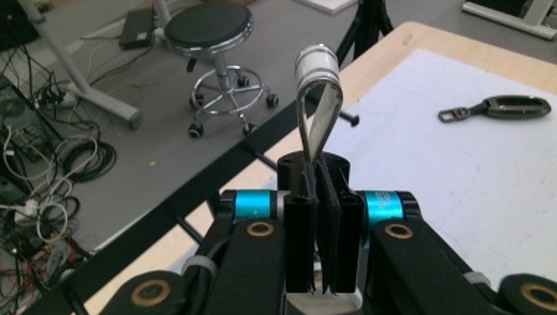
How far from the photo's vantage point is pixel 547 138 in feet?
1.427

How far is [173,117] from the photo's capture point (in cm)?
151.3

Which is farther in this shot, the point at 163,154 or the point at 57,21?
the point at 57,21

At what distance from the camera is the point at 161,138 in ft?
4.700

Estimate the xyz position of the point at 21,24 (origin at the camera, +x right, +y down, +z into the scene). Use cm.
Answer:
(-168.8, -87.6, 210.3)

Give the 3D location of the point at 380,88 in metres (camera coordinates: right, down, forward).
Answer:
(0.171, -0.115, 0.534)

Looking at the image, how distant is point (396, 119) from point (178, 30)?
925 millimetres

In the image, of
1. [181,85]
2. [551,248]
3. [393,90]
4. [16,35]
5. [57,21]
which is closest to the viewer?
[551,248]

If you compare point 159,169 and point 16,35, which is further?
point 16,35

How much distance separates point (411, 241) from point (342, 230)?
0.060 ft

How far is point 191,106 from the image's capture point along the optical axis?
155.9 centimetres

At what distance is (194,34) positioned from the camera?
109.5 centimetres

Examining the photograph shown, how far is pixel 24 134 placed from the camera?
1313 mm

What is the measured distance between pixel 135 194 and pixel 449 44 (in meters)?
1.153

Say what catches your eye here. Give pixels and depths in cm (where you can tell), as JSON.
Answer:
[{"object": "clip", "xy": [507, 107], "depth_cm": 45.5}, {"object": "silver metal cap", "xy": [315, 62]}]

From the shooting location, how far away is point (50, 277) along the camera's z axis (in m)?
1.042

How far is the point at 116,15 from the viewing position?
7.242ft

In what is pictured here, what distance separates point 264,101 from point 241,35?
465 mm
